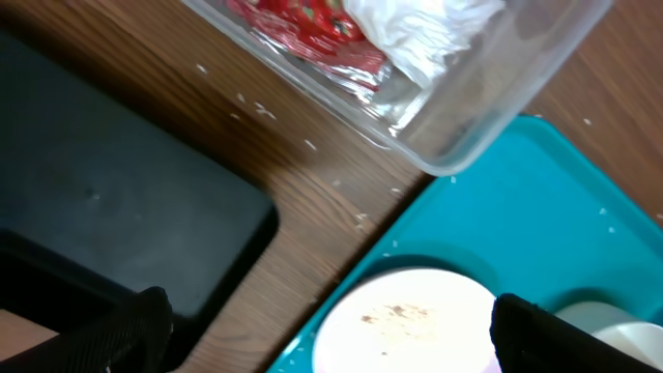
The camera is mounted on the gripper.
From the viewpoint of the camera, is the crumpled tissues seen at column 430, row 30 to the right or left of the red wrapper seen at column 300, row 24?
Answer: right
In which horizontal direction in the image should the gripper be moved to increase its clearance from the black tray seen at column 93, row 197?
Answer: right
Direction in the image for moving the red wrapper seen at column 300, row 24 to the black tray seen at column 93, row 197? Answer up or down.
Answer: down
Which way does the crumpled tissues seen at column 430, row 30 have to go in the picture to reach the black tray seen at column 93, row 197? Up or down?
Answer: down
